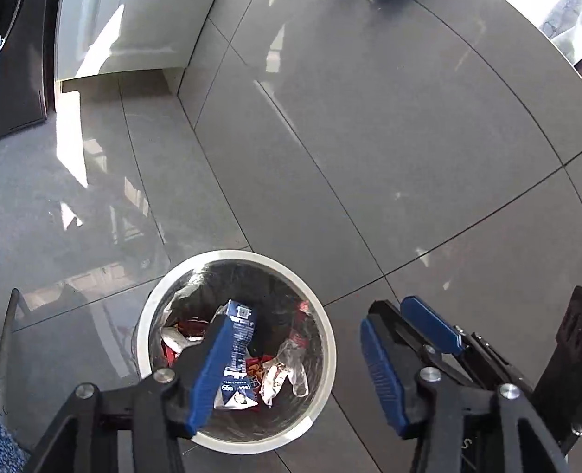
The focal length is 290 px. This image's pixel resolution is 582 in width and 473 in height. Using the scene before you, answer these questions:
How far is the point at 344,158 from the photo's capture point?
1.356 feet

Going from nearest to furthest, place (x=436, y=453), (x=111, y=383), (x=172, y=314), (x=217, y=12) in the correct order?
(x=436, y=453)
(x=172, y=314)
(x=111, y=383)
(x=217, y=12)

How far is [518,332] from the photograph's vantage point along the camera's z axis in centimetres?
26.3

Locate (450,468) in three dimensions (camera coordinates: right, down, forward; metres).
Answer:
(0.034, 0.050, 0.039)

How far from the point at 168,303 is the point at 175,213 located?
363 mm

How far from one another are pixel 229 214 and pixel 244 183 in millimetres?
105

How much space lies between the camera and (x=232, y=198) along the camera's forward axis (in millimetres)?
695

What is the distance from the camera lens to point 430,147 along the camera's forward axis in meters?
0.307

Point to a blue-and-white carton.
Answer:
(238, 336)

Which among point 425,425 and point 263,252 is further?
point 263,252

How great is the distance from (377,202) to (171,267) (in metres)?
0.436

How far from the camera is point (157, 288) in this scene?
28.8 centimetres

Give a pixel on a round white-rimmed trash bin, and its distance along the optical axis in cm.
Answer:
[322, 392], 32.3 cm

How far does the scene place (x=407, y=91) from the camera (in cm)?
30.3

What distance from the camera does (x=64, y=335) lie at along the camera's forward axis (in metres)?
0.391

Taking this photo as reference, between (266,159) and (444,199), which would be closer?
(444,199)

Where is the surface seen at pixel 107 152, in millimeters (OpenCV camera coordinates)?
(-473, -220, 602)

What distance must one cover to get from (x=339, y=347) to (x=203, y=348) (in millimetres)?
501

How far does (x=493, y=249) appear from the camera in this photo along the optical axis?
0.909ft
